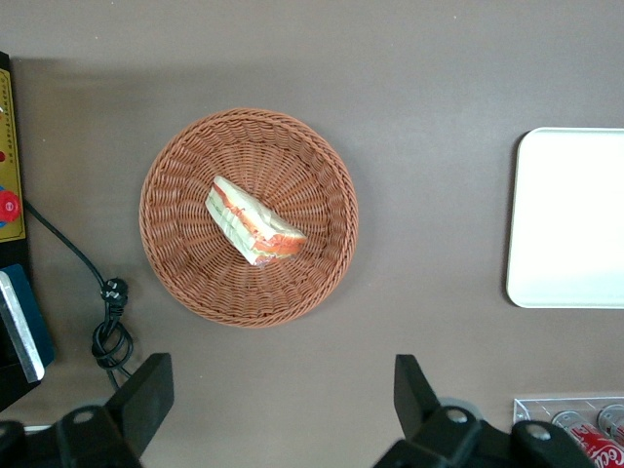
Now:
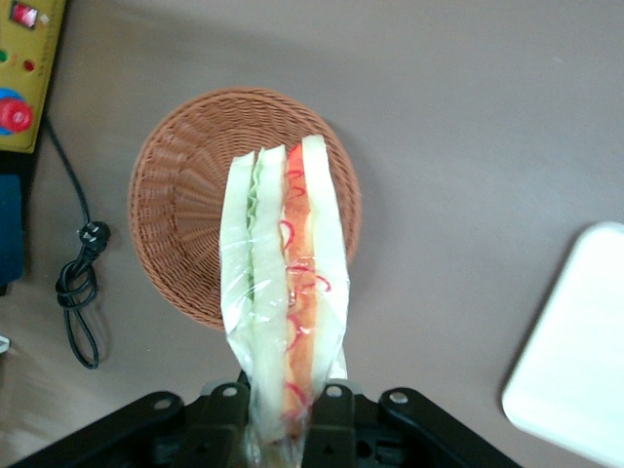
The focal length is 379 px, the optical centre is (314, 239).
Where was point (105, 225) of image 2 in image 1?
[120, 280]
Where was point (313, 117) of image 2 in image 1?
[287, 118]
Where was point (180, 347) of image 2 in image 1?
[230, 361]
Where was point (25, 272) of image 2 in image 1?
[56, 353]
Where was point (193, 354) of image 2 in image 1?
[244, 362]
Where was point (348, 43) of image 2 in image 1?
[288, 50]
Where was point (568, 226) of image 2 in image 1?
[507, 141]
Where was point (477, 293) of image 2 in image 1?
[459, 218]
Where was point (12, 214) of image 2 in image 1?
[27, 300]
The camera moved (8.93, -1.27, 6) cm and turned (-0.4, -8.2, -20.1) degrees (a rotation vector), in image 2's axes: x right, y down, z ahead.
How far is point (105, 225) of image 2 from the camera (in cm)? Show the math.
Same point in image 1: (120, 280)
Lens distortion: small
Without the rotation = (120, 280) rotated by (0.4, 8.2, 20.1) degrees = (182, 219)
Disparity in x = 182 − 105 = 77 px
Pixels from centre = 182 − 314 = -132 px
Depth = (focal length × move right − pixels from centre × move ahead) / disparity = (379 × 8.93 − (-132) × 6) / 77 = (3384.47 − (-792)) / 77 = 4176.47 / 77 = 54.2 cm
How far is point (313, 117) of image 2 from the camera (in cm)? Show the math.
Same point in image 1: (287, 118)
Lens distortion: small
Without the rotation = (287, 118) rotated by (0.4, 8.2, 20.1) degrees = (384, 122)
Disparity in x = 384 − 313 = 71 px
Pixels from centre = 384 − 314 = 70 px
Depth = (focal length × move right − pixels from centre × move ahead) / disparity = (379 × 8.93 − 70 × 6) / 71 = (3384.47 − 420) / 71 = 2964.47 / 71 = 41.8 cm
